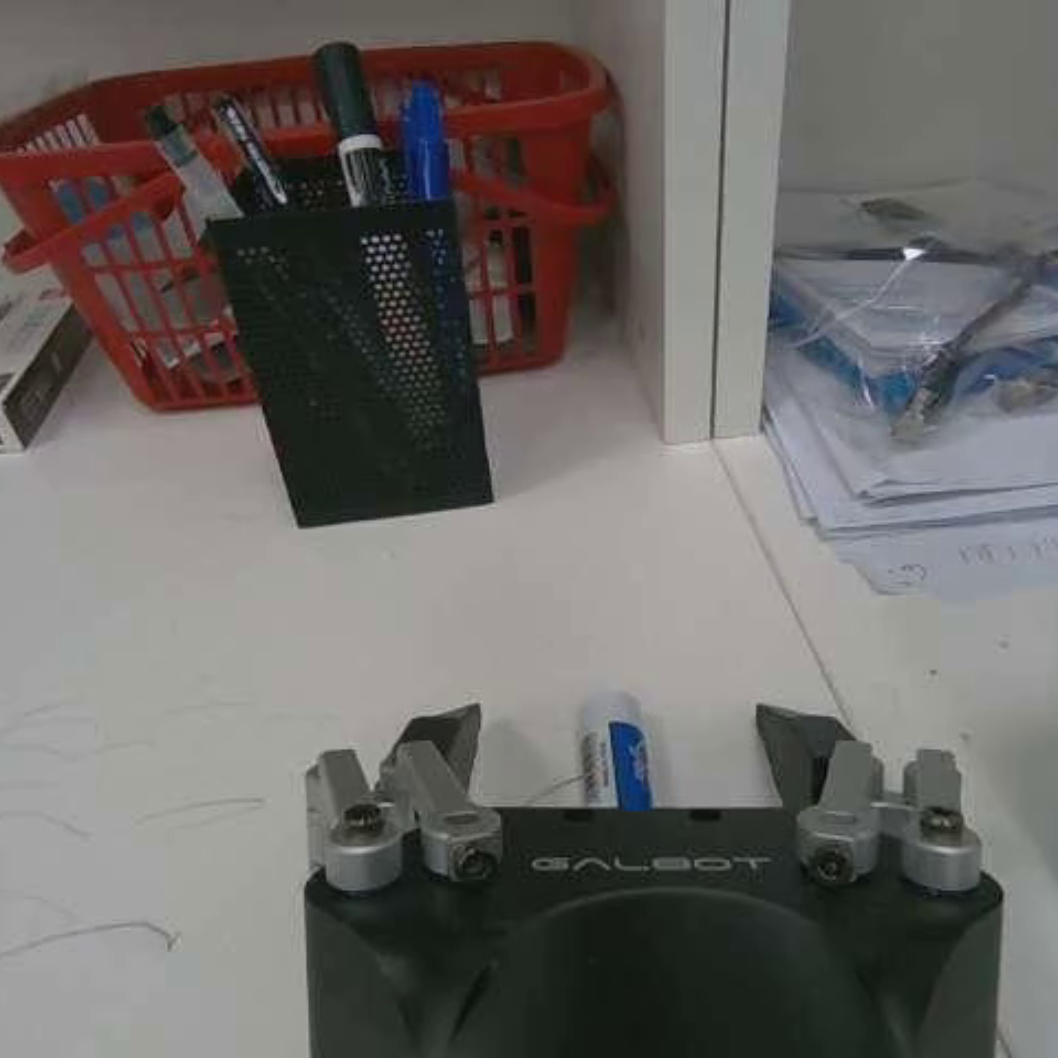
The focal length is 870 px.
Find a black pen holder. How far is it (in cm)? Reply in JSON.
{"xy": [347, 296], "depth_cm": 26.2}
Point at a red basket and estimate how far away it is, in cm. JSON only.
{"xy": [91, 188], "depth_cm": 31.4}
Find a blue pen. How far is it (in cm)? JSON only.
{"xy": [424, 142], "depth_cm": 29.3}
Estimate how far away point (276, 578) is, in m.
0.289
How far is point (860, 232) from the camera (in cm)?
42.8
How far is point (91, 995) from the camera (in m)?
0.180
